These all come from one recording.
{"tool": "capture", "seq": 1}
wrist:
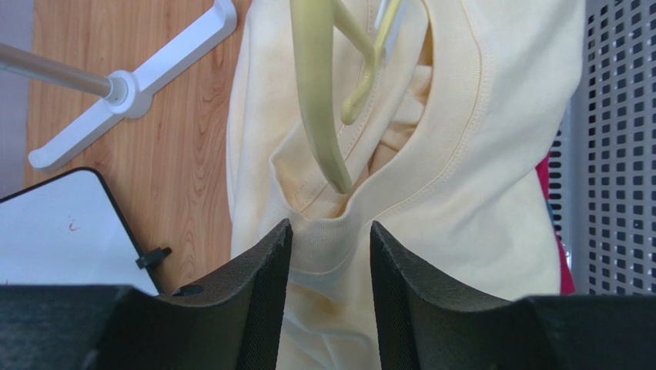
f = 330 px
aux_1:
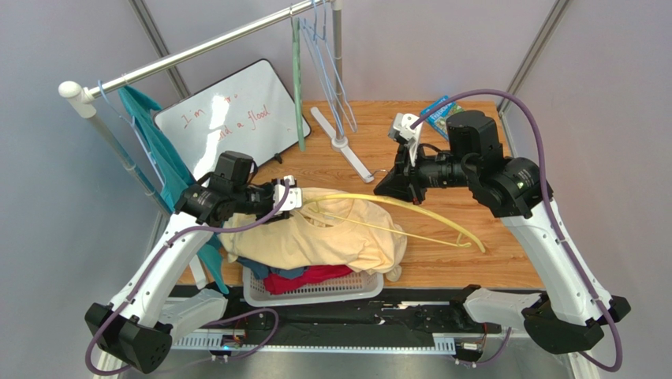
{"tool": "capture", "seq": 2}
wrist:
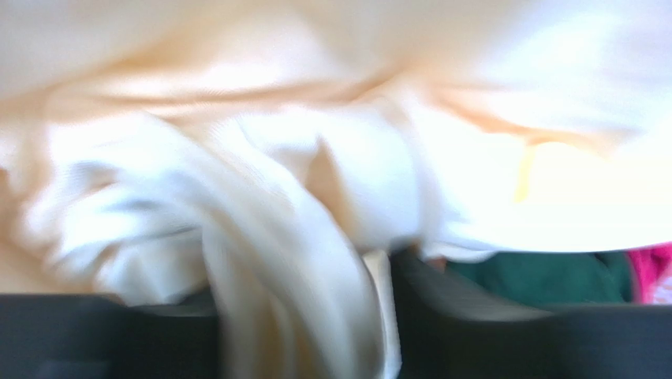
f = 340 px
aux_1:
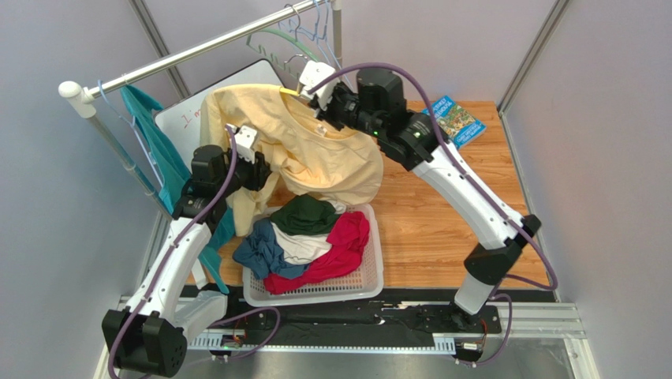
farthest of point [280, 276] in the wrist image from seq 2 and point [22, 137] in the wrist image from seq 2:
point [22, 137] in the wrist image from seq 2
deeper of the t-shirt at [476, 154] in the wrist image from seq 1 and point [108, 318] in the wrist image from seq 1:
the t-shirt at [476, 154] in the wrist image from seq 1
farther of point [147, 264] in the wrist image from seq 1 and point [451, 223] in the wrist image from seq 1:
point [147, 264] in the wrist image from seq 1
